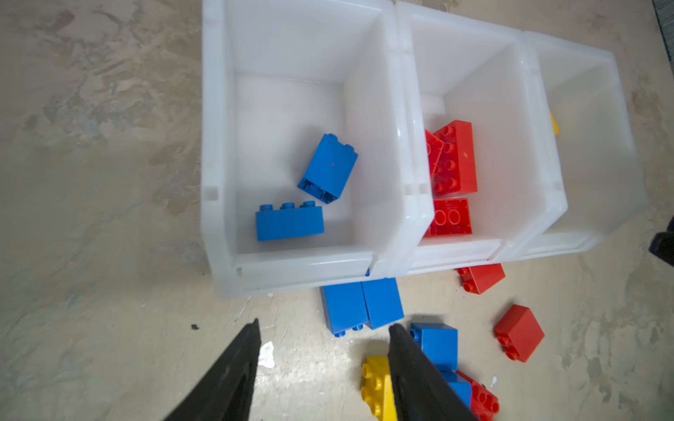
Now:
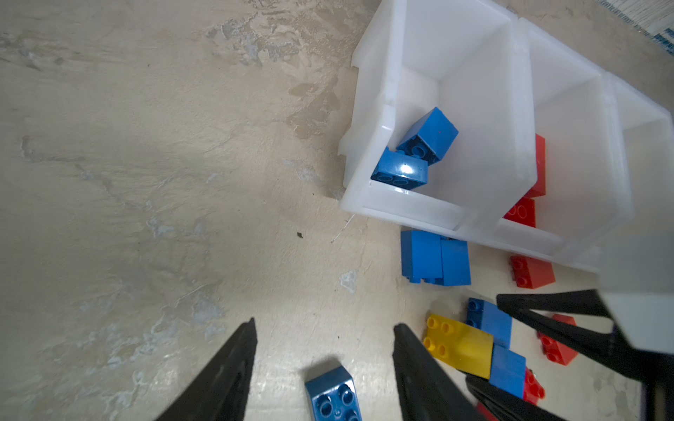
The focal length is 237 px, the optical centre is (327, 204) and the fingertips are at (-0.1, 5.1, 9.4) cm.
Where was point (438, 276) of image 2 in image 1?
[365, 322]
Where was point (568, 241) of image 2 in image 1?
[504, 242]
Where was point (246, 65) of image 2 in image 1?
[86, 147]
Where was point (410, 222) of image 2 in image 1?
[313, 284]
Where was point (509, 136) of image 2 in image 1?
[395, 164]
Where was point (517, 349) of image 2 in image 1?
[471, 360]
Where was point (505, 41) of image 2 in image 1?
[381, 39]
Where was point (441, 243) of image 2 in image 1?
[363, 286]
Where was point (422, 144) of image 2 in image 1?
[314, 185]
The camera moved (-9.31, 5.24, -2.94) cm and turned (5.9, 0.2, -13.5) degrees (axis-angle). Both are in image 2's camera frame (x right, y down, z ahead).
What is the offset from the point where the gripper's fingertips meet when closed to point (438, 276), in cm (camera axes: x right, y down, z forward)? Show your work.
Match in image 1: (365, 322)
Lens distortion: small
Corrected for the turn = (365, 322) rotated by (-5.9, -0.2, 13.5) degrees = (333, 360)
Parallax in x = 333 − 438 = -105 px
Pixels from centre = 333 − 327 = 6 px
Depth = (focal length × move right − pixels from centre × move ahead) ÷ parallax = (237 × (-9.31) − 6 × (-2.94)) ÷ (-105) = (-2206.47 − (-17.64)) ÷ (-105) = -2188.83 ÷ (-105) = 20.8 cm
Right of the camera ≈ 9.9 cm
Down from the camera ≈ 6.0 cm
From the fingertips = (right, down, depth) − fingertips = (9.9, 6.0, 20.8) − (-0.1, 5.1, 9.4) = (10.0, 0.9, 11.4) cm
Between the fingers? no
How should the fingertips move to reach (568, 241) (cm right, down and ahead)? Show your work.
Match in image 1: (504, 242)
Lens distortion: small
Corrected for the turn = (504, 242) rotated by (-5.9, -0.2, 13.5) degrees = (491, 309)
Parallax in x = 491 − 568 = -77 px
Pixels from centre = 491 − 327 = 164 px
Depth = (focal length × move right − pixels from centre × move ahead) ÷ parallax = (237 × (-9.31) − 164 × (-2.94)) ÷ (-77) = (-2206.47 − (-482.16)) ÷ (-77) = -1724.31 ÷ (-77) = 22.4 cm
Right of the camera ≈ 23.0 cm
Down from the camera ≈ 3.3 cm
From the fingertips = (right, down, depth) − fingertips = (23.0, 3.3, 22.4) − (-0.1, 5.1, 9.4) = (23.1, -1.8, 13.0) cm
Between the fingers? no
